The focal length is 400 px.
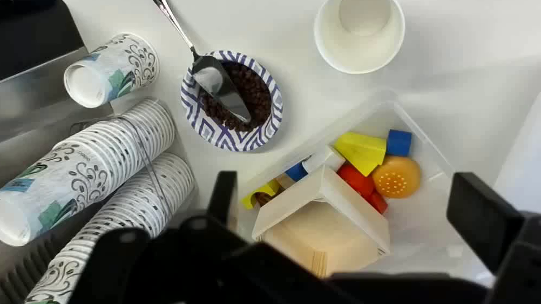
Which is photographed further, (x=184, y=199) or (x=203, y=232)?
(x=184, y=199)

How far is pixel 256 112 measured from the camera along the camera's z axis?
0.561 meters

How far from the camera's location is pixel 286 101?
56.4 cm

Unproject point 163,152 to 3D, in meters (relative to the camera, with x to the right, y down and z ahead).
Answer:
(-0.176, 0.001, 0.649)

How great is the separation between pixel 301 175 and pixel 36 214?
1.090 ft

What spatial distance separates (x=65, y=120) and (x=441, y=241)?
592mm

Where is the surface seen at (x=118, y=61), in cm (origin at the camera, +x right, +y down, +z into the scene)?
(-20.2, -12.1, 52.3)

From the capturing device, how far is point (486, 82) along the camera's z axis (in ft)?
1.580

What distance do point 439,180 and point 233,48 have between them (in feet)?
1.125

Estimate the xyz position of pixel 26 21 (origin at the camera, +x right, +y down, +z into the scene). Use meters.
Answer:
(-0.326, -0.174, 0.521)

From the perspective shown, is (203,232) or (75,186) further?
(75,186)

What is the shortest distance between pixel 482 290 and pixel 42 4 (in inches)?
25.16

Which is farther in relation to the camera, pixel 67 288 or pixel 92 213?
pixel 92 213

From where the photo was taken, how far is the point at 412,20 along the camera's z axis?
469 millimetres

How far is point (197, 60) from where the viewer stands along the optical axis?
538 millimetres

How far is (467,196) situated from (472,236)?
0.046 feet

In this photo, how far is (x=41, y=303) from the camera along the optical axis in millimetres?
425

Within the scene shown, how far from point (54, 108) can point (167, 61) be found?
6.80 inches

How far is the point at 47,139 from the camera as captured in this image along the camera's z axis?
0.554 m

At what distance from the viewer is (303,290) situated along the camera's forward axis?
0.083 metres

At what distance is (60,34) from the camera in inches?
22.29

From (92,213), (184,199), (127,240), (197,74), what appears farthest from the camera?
(184,199)

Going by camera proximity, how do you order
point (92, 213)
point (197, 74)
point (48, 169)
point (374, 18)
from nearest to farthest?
point (48, 169)
point (374, 18)
point (197, 74)
point (92, 213)
